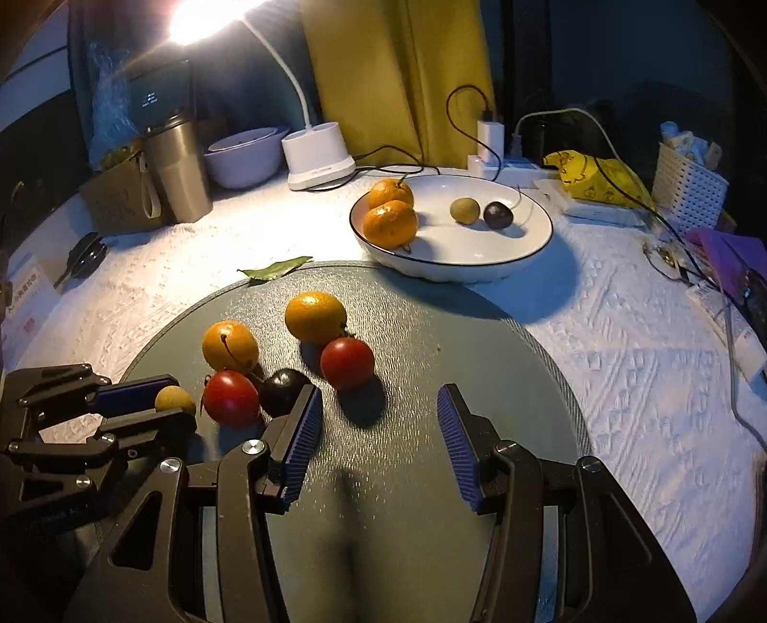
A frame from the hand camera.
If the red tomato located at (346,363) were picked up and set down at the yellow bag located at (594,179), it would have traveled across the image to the right.
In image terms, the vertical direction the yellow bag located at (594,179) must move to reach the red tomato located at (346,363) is down.
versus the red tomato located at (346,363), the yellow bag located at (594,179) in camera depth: farther
